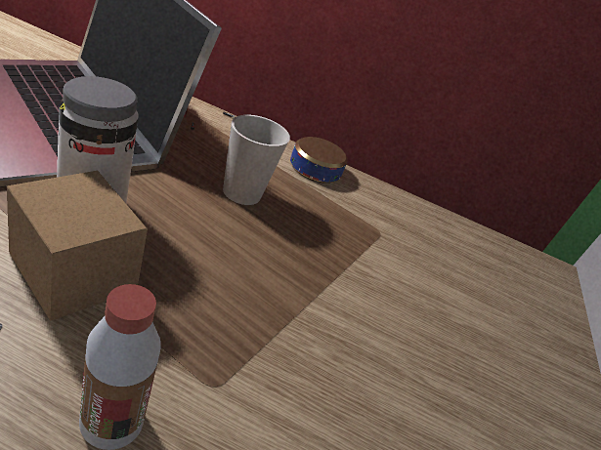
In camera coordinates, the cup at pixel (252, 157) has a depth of 61 centimetres.
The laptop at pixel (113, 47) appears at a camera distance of 74 centimetres.
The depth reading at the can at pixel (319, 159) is 76 centimetres.
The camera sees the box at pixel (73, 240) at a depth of 40 centimetres.
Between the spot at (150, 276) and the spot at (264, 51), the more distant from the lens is the spot at (264, 51).
